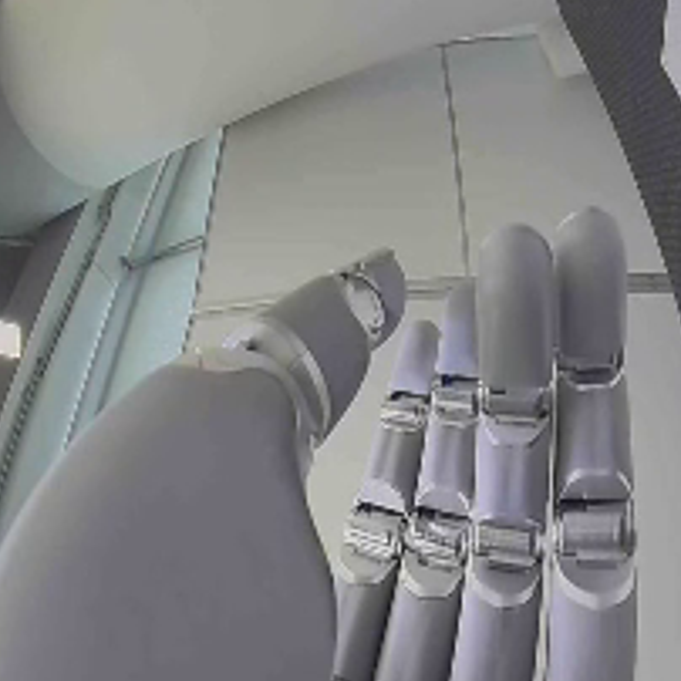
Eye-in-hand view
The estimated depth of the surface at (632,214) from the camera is 1238 millimeters.
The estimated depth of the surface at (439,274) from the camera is 1282 millimeters.
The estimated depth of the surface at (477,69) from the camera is 1669 millimeters.
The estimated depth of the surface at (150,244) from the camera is 1859 millimeters.
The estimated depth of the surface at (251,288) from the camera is 1445 millimeters.
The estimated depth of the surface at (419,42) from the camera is 1310 millimeters.
